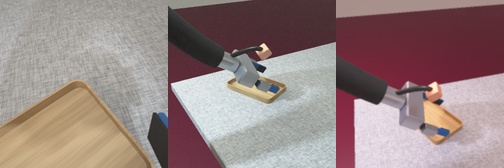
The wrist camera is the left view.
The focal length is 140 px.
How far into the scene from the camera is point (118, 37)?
0.21 m

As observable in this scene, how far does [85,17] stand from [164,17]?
0.457ft

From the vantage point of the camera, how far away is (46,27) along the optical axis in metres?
0.26

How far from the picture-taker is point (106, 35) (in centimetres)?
22.1

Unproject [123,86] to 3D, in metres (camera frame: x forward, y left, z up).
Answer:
(0.169, -0.048, -0.003)

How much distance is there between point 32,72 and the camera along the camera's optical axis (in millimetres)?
204

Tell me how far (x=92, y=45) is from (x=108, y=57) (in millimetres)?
36

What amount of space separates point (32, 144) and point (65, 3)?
0.917ft

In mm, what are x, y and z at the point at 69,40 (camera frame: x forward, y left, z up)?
(229, 24, 73)

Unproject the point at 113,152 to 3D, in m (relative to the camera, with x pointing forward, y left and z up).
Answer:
(0.132, -0.027, -0.063)

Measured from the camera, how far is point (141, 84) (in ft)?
0.55

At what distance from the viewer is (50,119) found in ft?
0.52

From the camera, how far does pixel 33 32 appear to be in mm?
256

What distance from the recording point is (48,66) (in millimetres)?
206

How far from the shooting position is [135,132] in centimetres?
14.1
